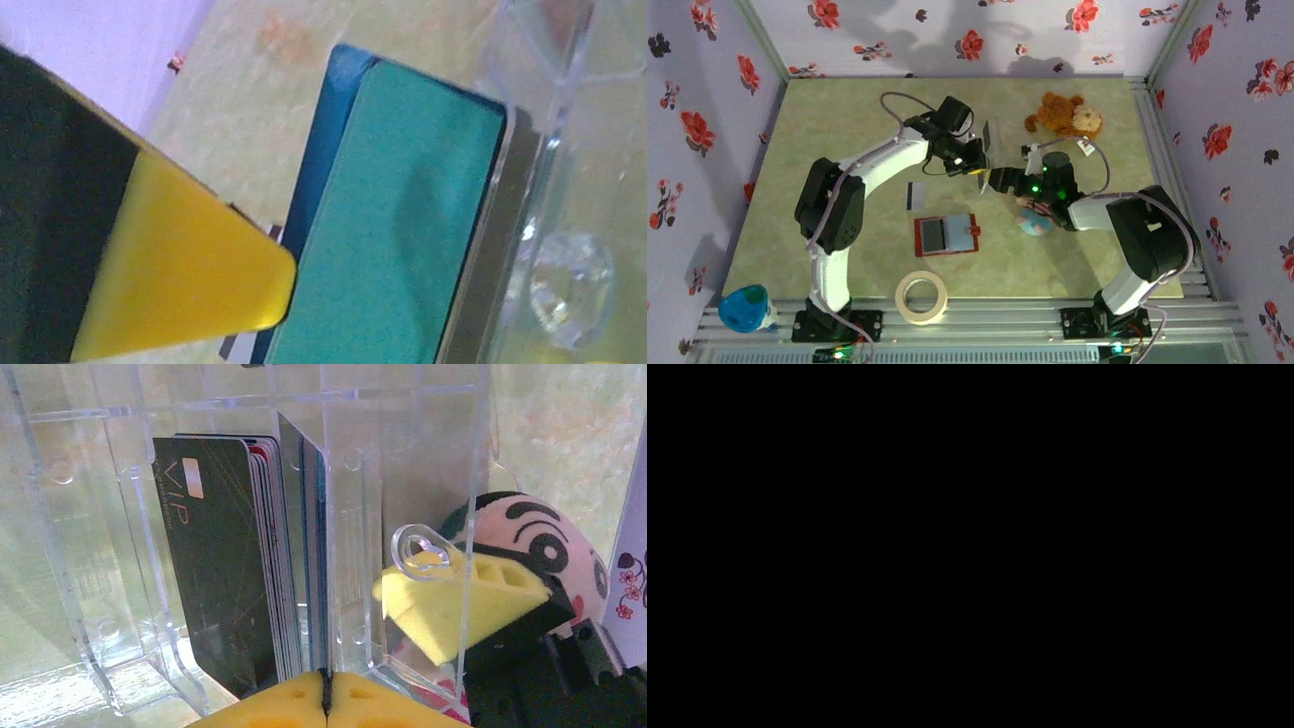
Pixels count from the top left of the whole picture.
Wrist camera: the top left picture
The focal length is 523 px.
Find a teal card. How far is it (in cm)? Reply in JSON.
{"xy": [388, 295], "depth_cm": 11.4}
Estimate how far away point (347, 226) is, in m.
0.112
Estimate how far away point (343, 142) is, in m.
0.113
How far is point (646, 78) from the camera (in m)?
0.183
